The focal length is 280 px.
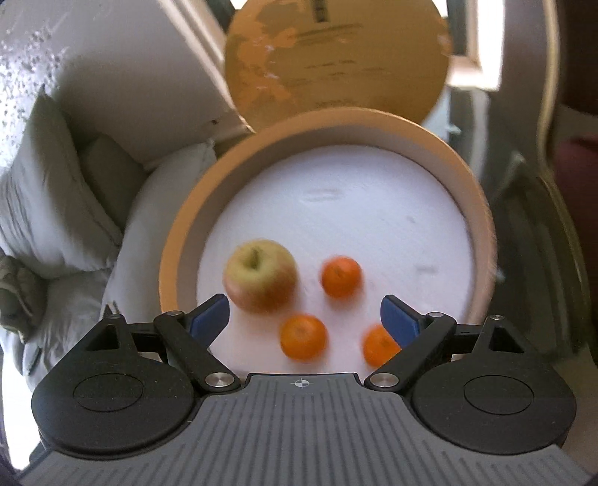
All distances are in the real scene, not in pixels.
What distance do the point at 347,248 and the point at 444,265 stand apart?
3.76 inches

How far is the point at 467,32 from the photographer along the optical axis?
37.4cm

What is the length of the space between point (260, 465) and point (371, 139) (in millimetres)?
360

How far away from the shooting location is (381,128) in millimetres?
318

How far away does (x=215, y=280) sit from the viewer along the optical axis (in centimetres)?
31.2

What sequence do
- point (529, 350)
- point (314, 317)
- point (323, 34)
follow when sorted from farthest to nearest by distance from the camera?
1. point (323, 34)
2. point (314, 317)
3. point (529, 350)

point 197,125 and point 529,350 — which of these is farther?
point 197,125

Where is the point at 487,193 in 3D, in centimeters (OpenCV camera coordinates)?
(24.9, -7.1, 31.8)

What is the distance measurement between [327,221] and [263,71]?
288 millimetres

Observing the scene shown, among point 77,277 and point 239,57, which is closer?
point 239,57

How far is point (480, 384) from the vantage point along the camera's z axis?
0.168 feet

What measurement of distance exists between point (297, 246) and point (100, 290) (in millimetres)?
631

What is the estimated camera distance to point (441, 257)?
24.0 cm

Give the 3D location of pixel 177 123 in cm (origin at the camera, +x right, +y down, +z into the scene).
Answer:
(-29.1, -28.0, 55.4)

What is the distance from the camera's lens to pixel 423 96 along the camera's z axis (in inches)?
12.85

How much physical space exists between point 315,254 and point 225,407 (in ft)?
0.763

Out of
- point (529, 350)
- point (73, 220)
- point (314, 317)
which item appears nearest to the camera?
point (529, 350)

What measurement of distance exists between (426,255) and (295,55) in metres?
0.349

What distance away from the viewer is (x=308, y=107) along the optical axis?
39.2 centimetres

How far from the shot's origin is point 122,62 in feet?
1.267

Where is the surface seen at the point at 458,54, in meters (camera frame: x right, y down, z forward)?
(0.337, -0.416, 0.434)

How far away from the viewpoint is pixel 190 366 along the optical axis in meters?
0.064
